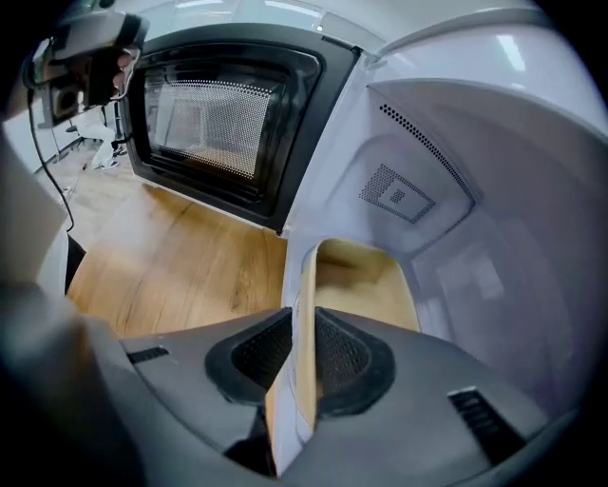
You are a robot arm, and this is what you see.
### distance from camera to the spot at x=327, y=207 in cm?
18.1

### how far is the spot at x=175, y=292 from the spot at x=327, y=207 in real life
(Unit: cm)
21.7

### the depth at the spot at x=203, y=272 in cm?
16.0

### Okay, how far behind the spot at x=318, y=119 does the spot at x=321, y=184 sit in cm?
4.8

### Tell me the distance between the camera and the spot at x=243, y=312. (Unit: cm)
15.2

